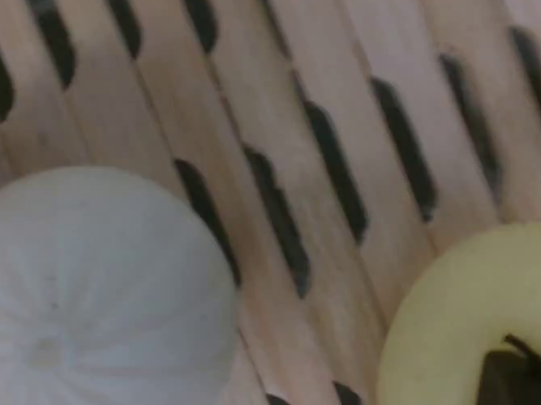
does the pale yellow bun @ (453, 322) sit further than 2 inches away from the lens yes
For this image, determine the depth of the spot at pixel (356, 313). 5.7 inches
Find the real distance, not the image one, between the cream-white bun @ (76, 322) and the pale yellow bun @ (453, 322). 2.2 inches
Which is nearer in depth, the spot at pixel (437, 167) or the spot at pixel (10, 267)? the spot at pixel (10, 267)
How far off is the cream-white bun @ (76, 322) from whoever took this picture? 4.3 inches
